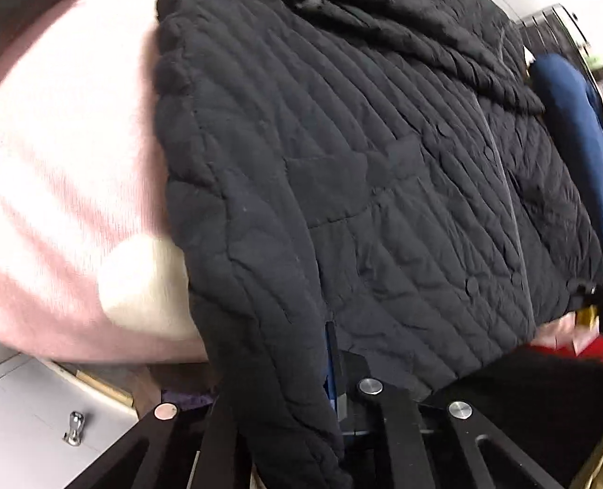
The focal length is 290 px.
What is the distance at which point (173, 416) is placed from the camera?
6.5cm

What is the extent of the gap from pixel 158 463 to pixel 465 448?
2.90 inches

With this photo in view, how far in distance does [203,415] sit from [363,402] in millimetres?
48

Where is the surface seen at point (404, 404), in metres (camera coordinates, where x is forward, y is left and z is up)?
(0.069, -0.029, -0.045)

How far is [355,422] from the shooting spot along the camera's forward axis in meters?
0.067

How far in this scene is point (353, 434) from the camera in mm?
63

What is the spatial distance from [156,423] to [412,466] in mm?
66

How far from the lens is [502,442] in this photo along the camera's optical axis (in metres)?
0.046

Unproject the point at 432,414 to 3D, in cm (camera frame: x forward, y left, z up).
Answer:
(6.9, -3.9, -5.1)

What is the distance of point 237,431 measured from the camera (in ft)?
0.205

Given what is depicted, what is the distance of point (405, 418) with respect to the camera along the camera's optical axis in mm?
63

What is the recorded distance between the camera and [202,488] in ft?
0.137

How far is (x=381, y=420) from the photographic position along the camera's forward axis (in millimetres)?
65

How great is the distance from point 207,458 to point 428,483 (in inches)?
1.98
